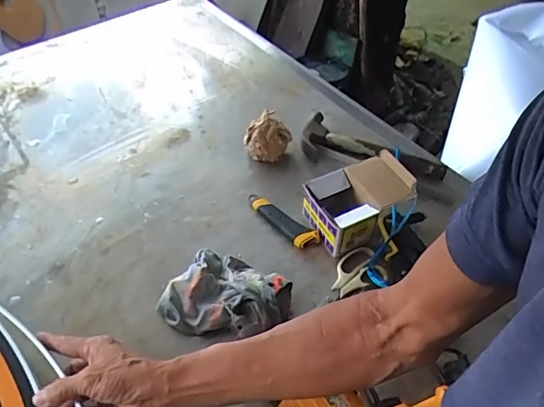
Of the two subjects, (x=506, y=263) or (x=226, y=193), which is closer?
(x=506, y=263)

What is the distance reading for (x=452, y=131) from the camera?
1203 millimetres

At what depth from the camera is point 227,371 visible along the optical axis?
1.502 feet

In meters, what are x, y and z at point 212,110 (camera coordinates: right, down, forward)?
(-0.134, -0.211, 1.061)

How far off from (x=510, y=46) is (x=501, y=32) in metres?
0.05

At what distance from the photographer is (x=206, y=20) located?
4.406 ft

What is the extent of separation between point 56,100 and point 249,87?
1.442 ft

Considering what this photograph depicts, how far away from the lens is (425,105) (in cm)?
216.7

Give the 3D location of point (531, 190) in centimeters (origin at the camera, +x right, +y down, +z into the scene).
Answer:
(16.4, -0.8, 29.7)

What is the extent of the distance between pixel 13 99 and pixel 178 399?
0.84 meters

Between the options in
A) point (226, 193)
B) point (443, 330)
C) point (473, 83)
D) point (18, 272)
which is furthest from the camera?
point (473, 83)

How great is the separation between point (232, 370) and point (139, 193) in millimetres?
491

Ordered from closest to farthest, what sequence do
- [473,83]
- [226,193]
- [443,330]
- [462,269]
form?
1. [462,269]
2. [443,330]
3. [226,193]
4. [473,83]

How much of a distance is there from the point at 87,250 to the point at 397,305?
21.93 inches

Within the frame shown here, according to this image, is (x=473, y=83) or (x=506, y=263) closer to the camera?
(x=506, y=263)

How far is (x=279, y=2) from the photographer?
2155mm

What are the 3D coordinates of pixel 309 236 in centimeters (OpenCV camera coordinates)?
(6.3, 5.6, 80.2)

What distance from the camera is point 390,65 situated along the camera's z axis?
220.0cm

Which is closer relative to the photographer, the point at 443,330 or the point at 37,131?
the point at 443,330

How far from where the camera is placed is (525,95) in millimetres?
1295

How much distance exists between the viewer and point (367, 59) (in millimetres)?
2054

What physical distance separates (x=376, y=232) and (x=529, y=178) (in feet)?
1.66

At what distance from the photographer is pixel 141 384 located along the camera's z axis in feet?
1.50
